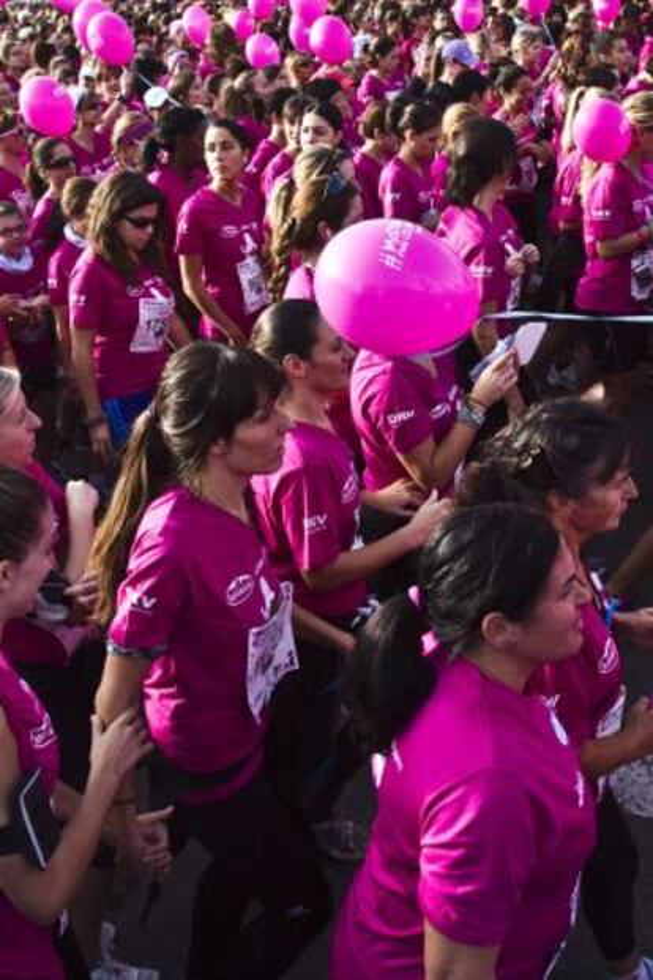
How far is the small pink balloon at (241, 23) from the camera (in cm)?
1148.4
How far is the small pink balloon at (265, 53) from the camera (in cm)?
983.6
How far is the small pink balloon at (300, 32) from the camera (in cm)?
1048.4
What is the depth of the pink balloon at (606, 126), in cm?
516.8
